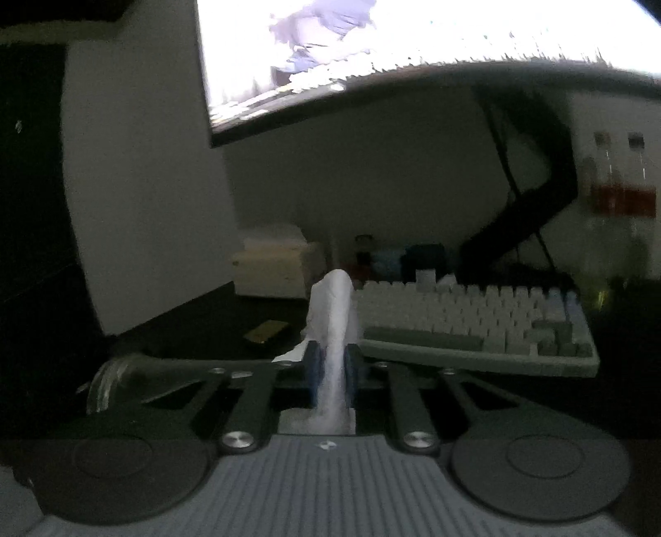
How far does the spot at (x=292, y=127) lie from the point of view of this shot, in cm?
58.6 centimeters.
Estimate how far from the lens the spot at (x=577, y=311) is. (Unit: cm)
It's 24.2 centimeters away.
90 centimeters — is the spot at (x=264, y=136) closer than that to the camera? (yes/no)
Yes
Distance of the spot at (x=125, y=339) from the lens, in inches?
Maybe 15.0 inches.
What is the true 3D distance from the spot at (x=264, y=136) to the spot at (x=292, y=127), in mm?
Close to 78 millimeters.
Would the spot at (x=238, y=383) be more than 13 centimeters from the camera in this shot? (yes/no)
No
